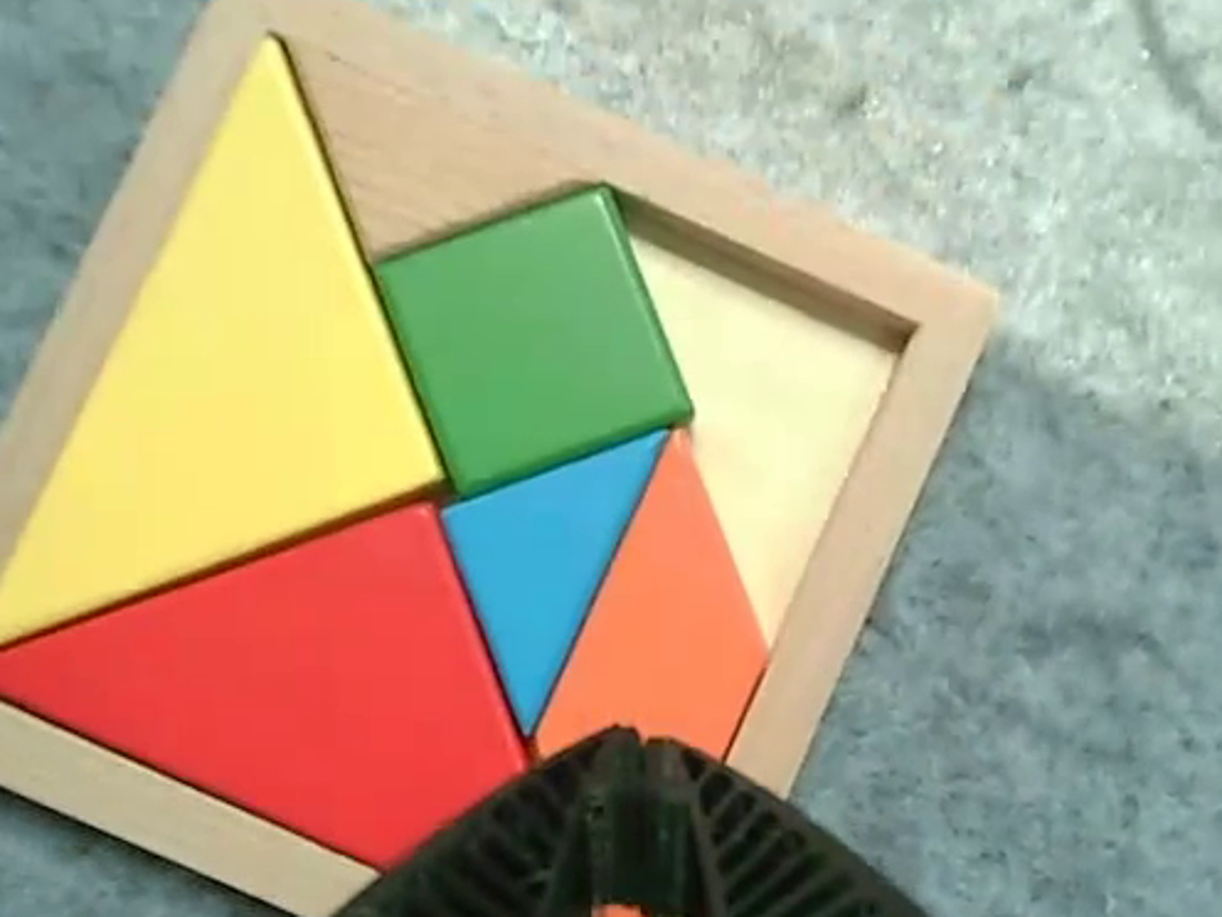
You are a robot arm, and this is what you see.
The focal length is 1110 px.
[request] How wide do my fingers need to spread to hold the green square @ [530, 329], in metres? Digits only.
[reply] 0.035
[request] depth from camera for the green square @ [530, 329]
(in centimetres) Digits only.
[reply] 15.6
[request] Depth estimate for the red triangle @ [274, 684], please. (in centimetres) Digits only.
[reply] 15.3
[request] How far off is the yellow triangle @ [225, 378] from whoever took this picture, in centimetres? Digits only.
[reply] 15.5
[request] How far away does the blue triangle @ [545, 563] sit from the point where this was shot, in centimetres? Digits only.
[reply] 15.5
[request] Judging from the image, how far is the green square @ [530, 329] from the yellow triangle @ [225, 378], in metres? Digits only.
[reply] 0.043
